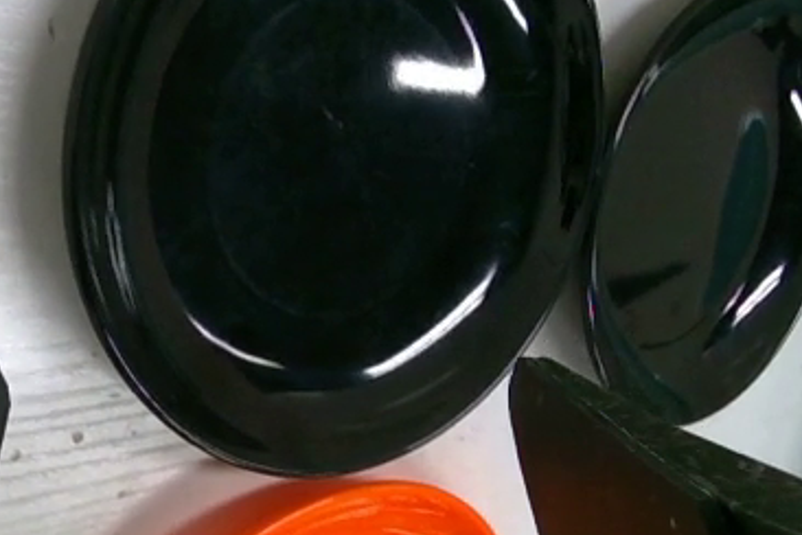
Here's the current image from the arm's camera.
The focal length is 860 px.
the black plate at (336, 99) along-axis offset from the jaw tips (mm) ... 73
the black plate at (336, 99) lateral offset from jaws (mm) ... 17 to the right
